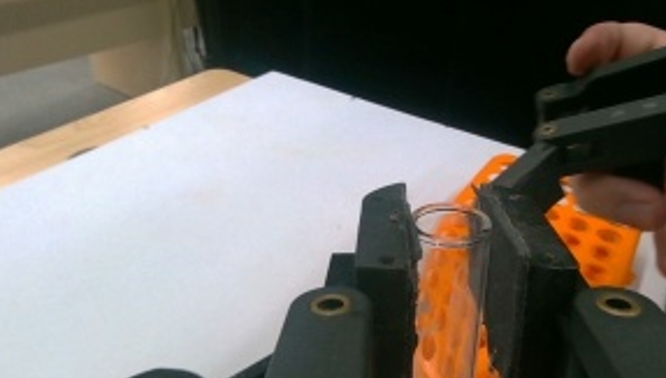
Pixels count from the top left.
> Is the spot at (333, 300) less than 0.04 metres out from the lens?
no
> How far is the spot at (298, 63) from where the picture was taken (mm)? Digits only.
1561
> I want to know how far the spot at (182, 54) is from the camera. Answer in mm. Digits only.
1844
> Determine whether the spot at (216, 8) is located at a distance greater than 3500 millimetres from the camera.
no
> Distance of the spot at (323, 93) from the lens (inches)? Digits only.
24.4
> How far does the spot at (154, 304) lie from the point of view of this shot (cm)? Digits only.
33.6
